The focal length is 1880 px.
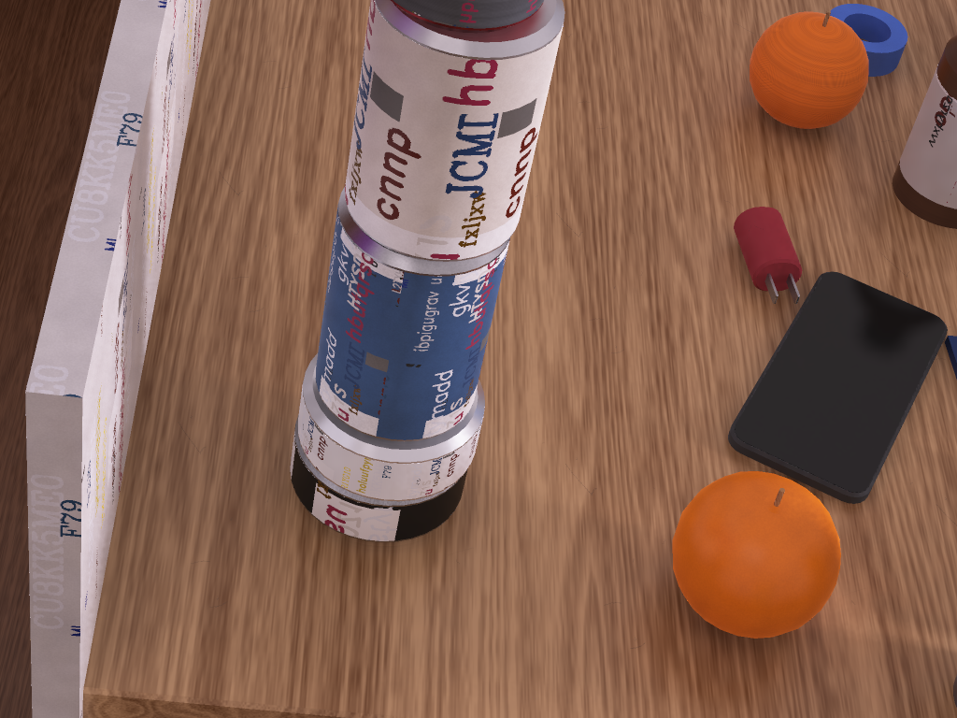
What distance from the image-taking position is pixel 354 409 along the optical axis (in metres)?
0.83

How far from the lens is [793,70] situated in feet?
3.71

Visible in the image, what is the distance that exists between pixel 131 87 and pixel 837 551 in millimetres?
377

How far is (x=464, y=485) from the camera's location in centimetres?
91.1

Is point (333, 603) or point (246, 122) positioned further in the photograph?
point (246, 122)

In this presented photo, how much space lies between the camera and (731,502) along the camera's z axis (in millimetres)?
852

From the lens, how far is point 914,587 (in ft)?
3.03

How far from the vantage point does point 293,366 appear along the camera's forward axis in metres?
0.96

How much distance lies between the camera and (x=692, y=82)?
1.19m

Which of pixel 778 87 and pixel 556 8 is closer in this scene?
pixel 556 8

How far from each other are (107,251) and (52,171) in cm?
150.6

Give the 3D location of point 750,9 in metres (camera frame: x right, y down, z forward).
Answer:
(0.183, -0.235, 1.264)

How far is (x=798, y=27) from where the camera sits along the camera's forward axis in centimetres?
113.9

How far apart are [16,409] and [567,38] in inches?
36.10

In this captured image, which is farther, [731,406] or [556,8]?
[731,406]

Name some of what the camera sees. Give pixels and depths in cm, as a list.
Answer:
- charger (768, 251): 105.0 cm

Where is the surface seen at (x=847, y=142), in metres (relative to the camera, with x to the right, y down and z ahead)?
(0.231, -0.135, 1.175)

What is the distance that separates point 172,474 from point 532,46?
0.31 metres
